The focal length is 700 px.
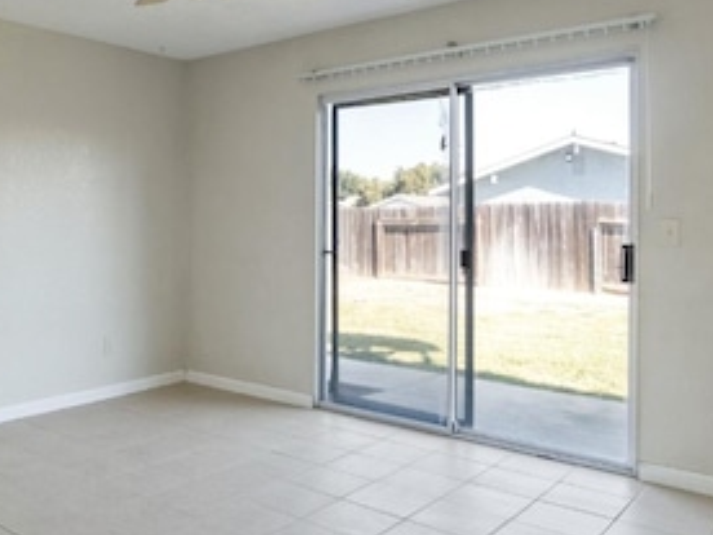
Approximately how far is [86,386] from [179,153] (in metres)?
1.96

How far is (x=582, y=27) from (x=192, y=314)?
10.9 feet

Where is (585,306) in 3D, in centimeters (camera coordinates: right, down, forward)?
(116, 19, 431)

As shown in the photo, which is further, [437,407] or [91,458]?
[437,407]

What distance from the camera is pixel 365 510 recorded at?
3.32 m

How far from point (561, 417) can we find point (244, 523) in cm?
232

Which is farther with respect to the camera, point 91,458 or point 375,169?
point 375,169

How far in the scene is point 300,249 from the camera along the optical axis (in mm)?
5022

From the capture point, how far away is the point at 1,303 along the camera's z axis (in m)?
4.10

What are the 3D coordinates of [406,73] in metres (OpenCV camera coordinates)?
(0.27, -1.22, 4.56)

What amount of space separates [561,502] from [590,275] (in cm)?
125

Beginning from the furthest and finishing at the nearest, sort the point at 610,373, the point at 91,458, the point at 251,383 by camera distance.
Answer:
the point at 251,383 > the point at 610,373 > the point at 91,458

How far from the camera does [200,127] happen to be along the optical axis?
5.40m

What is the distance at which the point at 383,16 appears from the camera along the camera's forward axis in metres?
4.56

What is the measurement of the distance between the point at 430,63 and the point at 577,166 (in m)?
1.03

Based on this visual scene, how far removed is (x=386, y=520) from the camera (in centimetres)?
323

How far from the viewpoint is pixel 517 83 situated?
14.3ft

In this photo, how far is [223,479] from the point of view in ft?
11.5

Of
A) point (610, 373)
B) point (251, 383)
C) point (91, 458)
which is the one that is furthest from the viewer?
point (251, 383)

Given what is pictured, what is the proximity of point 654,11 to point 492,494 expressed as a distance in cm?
249

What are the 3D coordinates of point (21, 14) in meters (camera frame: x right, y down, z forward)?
(-2.05, -1.58, 3.90)

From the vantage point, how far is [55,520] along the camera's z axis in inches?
112
